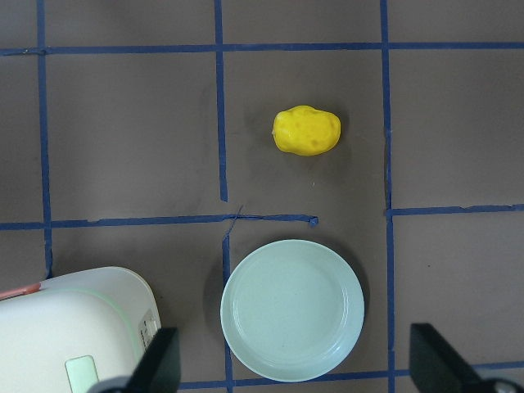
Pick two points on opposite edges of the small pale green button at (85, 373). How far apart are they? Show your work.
Actual size ≈ 2.5 cm
Edge pixels: (69, 378), (96, 371)
Size in pixels = √((96 - 69)² + (378 - 371)²) = 28 px
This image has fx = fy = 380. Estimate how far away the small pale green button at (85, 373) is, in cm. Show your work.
Distance from the camera = focal length · actual size / size in pixels = 380 · 2.5 / 28 = 33.9 cm
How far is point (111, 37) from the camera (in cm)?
51.8
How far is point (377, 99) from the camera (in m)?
0.540
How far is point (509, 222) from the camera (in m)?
0.556
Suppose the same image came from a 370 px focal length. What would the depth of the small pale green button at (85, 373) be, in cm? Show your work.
Distance from the camera = focal length · actual size / size in pixels = 370 · 2.5 / 28 = 33.0 cm
